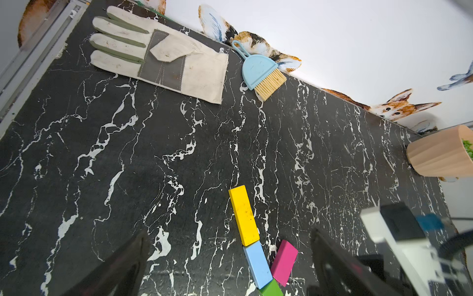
- Relative distance to fingertips: is the yellow block at x=239, y=196 or the magenta block at x=281, y=267 closer? Answer in a sentence.
- The yellow block sits closer.
- Work out how far the light blue block at x=261, y=274 is from the camera's viewpoint. I need it in centimetres. Answer in a sentence.
- Its depth is about 27.1 cm.
- What lateral correction lines the TCP up with the light blue block at x=261, y=274 (centimetres)? Tell me briefly.
- Best guess: 5.0 cm right.
